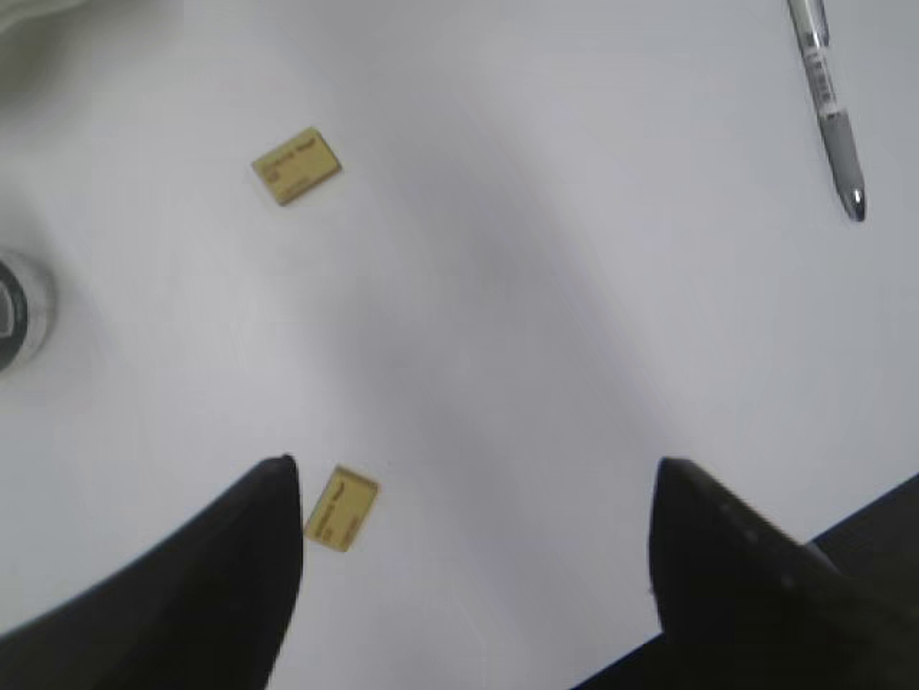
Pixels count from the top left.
How far do the arm's fingertips sit from the yellow eraser at (305,161), in centimeters?
22.0
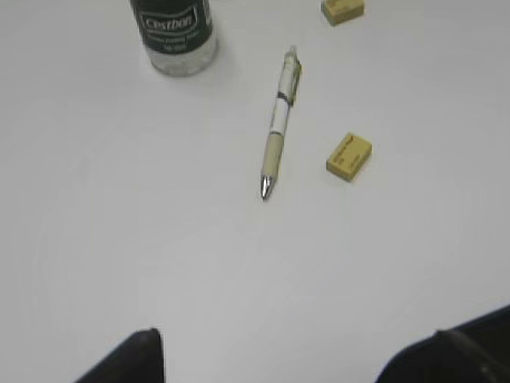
How far do the arm's fingertips sit from the pen at (293,67), in centimeters?
34.8
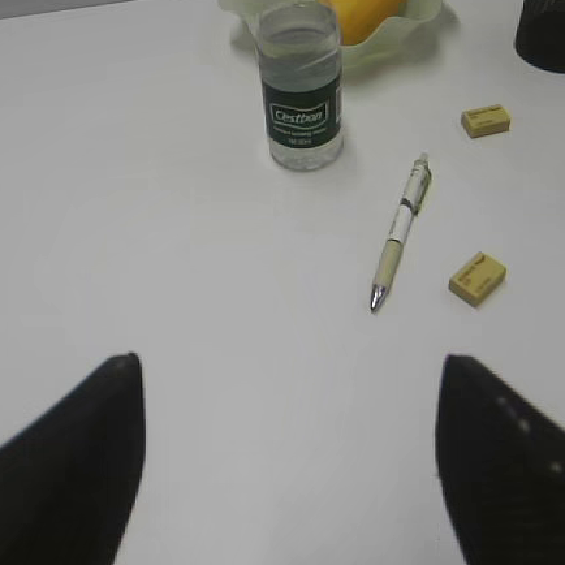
How far do the arm's fingertips sit from the eraser at (479,277), in centimeters?
29.8
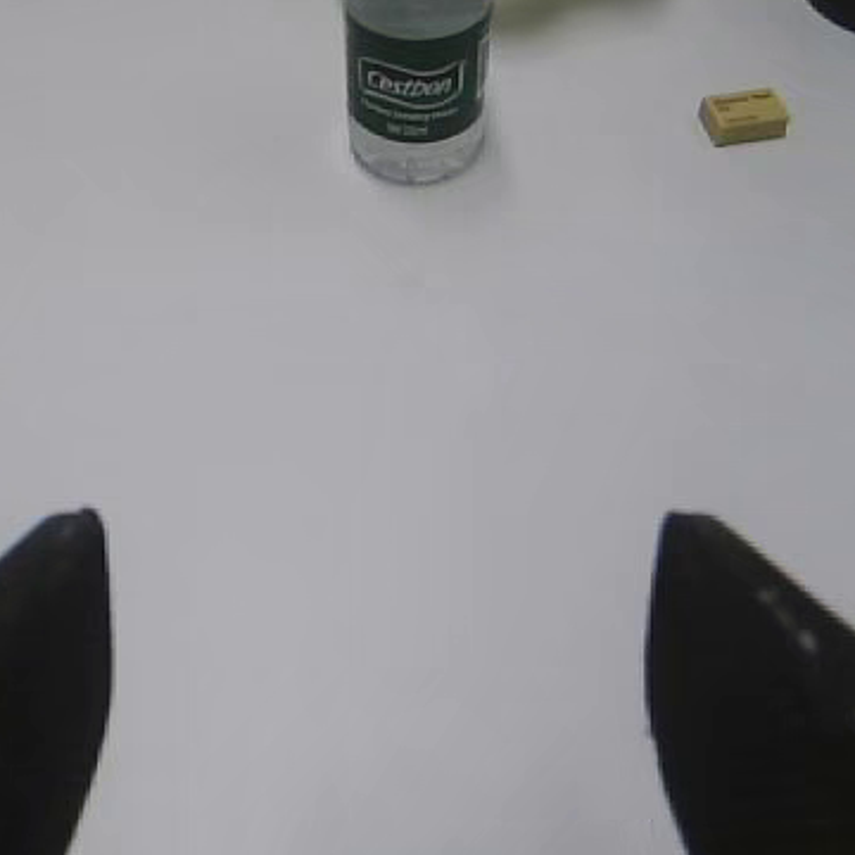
How far do the arm's fingertips sit from the yellow eraser at (742,117), in centimeters?
42.1
